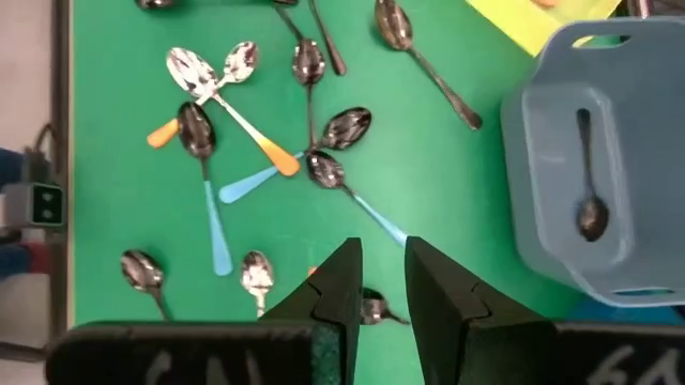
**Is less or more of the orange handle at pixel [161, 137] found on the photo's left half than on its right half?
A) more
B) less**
A)

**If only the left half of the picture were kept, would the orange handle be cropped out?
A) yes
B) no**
B)

